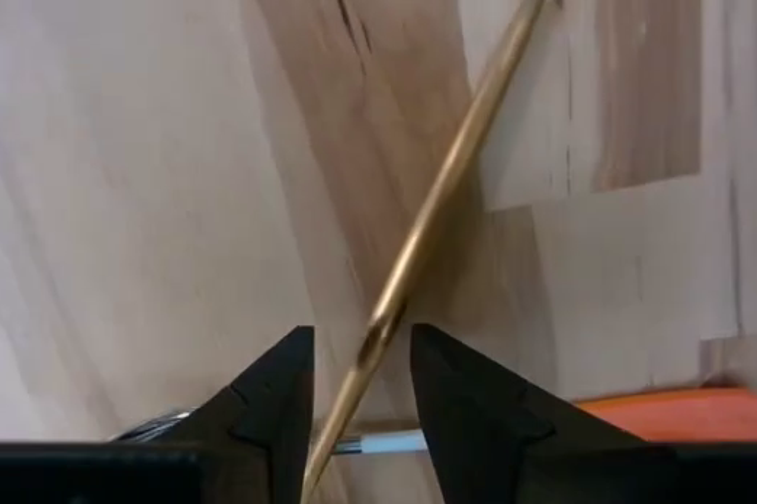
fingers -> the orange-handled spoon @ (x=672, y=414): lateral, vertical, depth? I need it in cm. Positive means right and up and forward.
7.3, -1.6, -0.4

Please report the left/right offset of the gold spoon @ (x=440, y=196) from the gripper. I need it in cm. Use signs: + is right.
1.5

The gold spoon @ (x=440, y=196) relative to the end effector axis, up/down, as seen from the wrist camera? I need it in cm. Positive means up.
3.4

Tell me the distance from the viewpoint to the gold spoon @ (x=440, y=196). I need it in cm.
10.2

